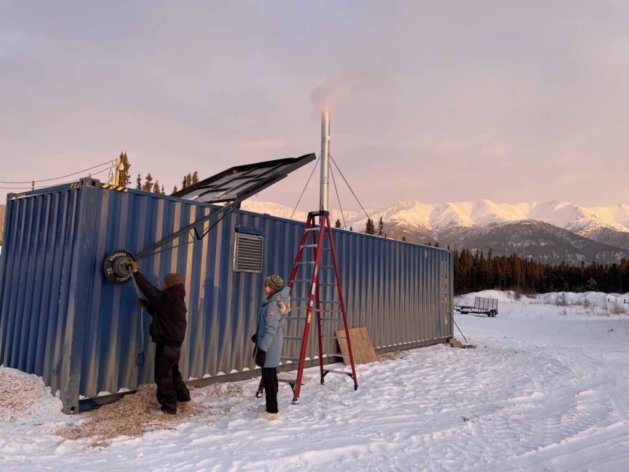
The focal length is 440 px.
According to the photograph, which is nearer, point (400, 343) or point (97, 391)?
point (97, 391)

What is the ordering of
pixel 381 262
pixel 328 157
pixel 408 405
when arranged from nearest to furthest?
1. pixel 408 405
2. pixel 328 157
3. pixel 381 262

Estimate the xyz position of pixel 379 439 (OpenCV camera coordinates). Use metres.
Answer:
(0.69, 2.18, 4.68)

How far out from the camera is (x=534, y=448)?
4.50m

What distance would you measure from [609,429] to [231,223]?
18.9 feet

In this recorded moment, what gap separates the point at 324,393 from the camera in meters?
6.57

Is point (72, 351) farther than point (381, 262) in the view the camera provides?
No

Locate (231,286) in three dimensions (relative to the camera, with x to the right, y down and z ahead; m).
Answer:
(-1.33, 0.81, 7.03)

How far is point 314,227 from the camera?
294 inches

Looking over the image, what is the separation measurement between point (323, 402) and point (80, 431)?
2997mm

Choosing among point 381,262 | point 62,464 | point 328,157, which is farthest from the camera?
point 381,262

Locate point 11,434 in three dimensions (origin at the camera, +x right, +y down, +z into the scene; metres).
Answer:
(-2.98, 1.95, 4.29)

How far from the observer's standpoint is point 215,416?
17.3 feet

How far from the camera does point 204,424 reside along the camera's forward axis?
4977 mm

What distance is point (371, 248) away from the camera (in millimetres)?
9930

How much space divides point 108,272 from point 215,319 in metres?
1.89

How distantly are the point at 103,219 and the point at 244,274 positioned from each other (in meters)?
2.48

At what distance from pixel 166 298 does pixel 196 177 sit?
53.7 metres

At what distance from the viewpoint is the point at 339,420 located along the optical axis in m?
5.30

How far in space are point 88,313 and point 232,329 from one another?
2.31 meters

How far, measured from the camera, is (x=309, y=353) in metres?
8.46

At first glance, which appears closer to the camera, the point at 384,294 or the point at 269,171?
the point at 269,171

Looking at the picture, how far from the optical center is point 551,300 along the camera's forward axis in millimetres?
40250
